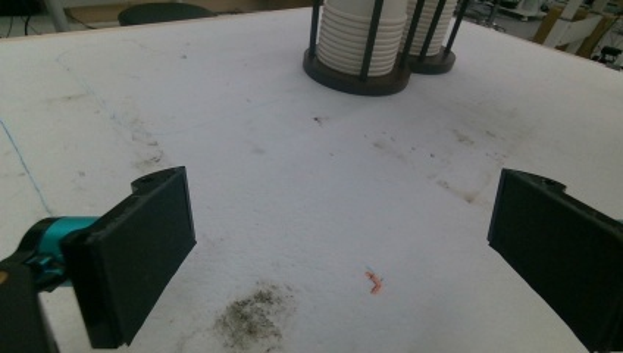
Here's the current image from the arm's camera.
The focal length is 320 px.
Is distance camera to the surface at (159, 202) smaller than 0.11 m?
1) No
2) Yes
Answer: 2
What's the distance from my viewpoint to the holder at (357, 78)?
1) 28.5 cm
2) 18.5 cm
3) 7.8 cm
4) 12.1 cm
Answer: 1
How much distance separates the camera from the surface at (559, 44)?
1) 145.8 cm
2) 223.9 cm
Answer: 2
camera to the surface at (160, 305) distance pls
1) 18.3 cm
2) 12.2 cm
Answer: 2
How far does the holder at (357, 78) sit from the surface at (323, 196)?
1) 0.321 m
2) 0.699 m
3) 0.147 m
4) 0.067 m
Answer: 3
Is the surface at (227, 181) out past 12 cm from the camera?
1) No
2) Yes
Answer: 2
